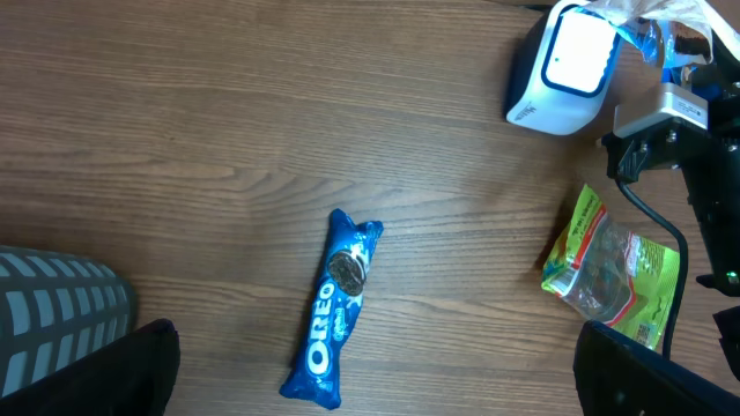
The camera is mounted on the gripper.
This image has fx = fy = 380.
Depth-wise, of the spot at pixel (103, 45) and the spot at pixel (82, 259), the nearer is the spot at pixel (82, 259).
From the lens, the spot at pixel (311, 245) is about 41.5 centimetres away.
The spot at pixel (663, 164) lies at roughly 29.0 centimetres from the camera.
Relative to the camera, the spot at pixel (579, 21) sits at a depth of 38.9 centimetres.
